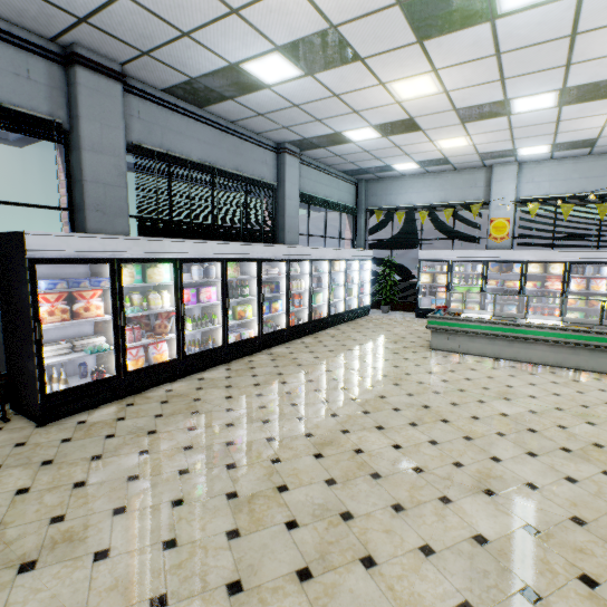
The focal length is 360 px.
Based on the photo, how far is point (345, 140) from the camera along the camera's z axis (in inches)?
358

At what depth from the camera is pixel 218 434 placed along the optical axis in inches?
163

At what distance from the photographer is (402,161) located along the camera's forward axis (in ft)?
36.1

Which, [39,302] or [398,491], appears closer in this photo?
[398,491]

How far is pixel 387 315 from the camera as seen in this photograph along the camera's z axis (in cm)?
1273

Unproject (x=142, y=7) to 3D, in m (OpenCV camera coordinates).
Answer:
(-1.94, -3.57, 4.33)

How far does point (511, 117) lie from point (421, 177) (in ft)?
17.1

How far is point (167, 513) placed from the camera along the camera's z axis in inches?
113

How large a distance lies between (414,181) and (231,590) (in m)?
13.1

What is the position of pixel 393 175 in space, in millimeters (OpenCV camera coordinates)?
(3286, -4671, 12986)

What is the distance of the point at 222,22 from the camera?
4.59m

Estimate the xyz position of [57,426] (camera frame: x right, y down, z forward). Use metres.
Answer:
(-2.94, 1.47, 4.31)

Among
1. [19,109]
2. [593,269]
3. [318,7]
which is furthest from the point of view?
[593,269]

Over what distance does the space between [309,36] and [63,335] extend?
17.5ft

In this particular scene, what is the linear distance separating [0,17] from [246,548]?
6.67 metres

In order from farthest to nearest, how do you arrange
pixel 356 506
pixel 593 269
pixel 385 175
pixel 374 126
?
pixel 385 175, pixel 593 269, pixel 374 126, pixel 356 506

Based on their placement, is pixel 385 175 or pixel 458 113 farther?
pixel 385 175

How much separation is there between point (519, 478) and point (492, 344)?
4473 millimetres

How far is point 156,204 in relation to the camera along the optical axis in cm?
650

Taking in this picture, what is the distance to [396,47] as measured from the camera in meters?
5.05

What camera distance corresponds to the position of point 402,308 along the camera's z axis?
1355 centimetres

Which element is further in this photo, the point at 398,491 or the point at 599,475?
the point at 599,475

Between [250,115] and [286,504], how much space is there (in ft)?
24.2
